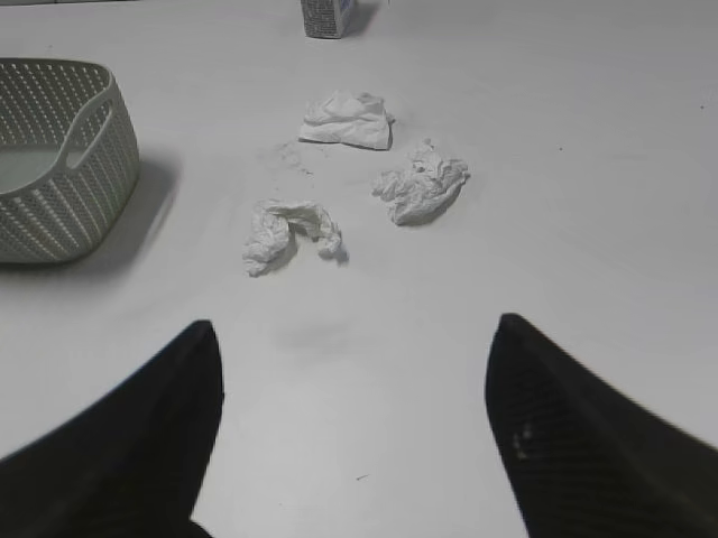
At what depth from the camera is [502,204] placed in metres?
0.424

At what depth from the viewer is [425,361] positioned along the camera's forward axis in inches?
13.72

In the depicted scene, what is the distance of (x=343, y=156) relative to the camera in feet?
1.566

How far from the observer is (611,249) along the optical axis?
1.272ft

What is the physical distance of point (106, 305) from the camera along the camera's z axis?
1.316ft

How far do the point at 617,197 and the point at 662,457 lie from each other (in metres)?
0.385

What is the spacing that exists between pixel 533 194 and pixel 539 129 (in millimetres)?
77

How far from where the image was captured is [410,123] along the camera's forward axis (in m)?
0.495

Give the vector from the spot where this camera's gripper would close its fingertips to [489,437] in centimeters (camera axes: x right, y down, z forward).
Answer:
(7.4, 8.2, 19.4)

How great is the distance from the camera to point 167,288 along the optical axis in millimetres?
405

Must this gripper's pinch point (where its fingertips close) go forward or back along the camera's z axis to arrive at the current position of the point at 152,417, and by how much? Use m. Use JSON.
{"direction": "back", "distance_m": 0.036}

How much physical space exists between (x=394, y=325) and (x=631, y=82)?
0.325m

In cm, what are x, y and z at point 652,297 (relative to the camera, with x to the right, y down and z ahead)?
(18.9, 3.2, 36.0)

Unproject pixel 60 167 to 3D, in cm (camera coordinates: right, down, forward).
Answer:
(-19.1, -5.1, 35.2)

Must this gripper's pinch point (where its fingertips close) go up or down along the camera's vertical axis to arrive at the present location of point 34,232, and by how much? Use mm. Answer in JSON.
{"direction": "up", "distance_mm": 36}

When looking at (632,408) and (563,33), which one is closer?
(632,408)

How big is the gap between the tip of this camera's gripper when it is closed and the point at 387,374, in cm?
23.2

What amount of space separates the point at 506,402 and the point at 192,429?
2.37 inches

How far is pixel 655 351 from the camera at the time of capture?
0.338 metres

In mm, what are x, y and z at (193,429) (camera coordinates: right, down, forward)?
(-31, 34, 103)

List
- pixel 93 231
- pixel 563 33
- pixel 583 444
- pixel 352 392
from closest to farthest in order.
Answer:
pixel 583 444 < pixel 352 392 < pixel 93 231 < pixel 563 33

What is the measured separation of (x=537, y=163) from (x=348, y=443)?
268mm

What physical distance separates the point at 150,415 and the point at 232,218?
36.9 centimetres

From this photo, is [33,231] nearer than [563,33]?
Yes

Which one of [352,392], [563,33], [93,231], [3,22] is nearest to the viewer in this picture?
[352,392]

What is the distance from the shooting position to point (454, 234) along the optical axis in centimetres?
41.0

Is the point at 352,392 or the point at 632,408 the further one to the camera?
the point at 352,392
